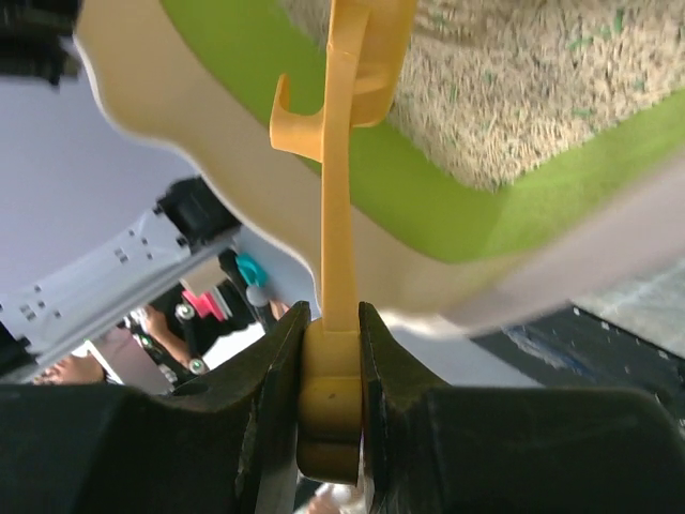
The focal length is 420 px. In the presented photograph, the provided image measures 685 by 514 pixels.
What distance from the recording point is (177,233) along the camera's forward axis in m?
0.505

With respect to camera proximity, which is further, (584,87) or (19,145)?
(19,145)

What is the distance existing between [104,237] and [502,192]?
2.440ft

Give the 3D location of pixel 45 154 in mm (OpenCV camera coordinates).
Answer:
(-478, -157, 651)

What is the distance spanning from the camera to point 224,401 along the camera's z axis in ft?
0.213

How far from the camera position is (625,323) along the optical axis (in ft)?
0.949

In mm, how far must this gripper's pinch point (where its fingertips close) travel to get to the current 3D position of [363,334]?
36

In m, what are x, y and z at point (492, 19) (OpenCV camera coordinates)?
(0.075, -0.124, 0.220)

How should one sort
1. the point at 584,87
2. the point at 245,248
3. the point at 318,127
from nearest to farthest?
the point at 318,127, the point at 584,87, the point at 245,248

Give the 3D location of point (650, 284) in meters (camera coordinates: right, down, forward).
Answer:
(0.186, 0.018, 0.259)

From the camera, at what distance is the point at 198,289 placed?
1125mm

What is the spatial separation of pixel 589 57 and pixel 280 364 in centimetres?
21.0

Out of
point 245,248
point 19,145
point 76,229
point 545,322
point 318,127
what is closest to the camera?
point 318,127

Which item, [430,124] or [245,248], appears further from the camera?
[245,248]

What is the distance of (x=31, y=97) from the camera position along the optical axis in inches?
23.95

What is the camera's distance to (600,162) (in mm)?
221

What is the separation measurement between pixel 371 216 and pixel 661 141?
0.550 feet

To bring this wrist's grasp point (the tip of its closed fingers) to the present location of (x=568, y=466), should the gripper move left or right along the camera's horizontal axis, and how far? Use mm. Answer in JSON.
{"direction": "right", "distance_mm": 21}

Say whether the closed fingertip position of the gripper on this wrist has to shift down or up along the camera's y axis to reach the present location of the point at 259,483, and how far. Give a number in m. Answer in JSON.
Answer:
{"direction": "down", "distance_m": 0.022}

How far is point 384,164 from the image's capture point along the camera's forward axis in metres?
0.309

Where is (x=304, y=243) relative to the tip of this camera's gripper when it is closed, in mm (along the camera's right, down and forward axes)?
(-26, -26, 132)

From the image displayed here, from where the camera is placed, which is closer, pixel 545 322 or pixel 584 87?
pixel 584 87

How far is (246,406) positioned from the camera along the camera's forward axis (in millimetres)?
65

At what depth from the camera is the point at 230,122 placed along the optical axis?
0.947ft

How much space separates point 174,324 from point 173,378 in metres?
0.356

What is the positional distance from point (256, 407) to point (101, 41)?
0.256 metres

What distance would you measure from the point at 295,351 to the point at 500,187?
0.717ft
